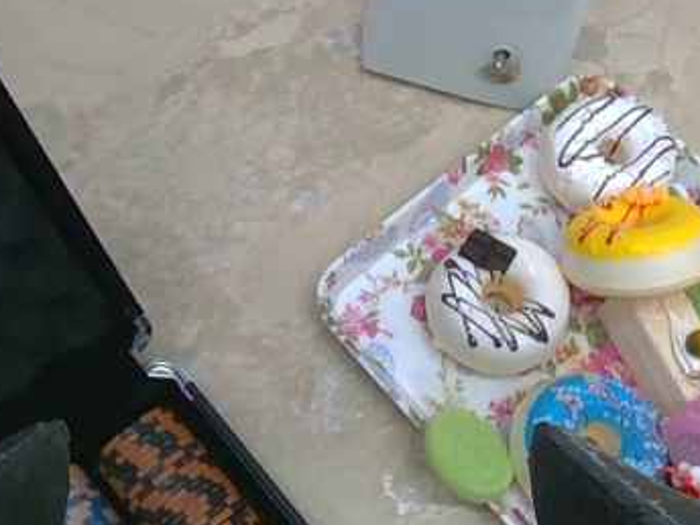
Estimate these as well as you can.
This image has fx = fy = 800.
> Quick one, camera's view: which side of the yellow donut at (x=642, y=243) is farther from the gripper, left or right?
right
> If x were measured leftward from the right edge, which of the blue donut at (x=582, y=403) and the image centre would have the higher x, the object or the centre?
the centre
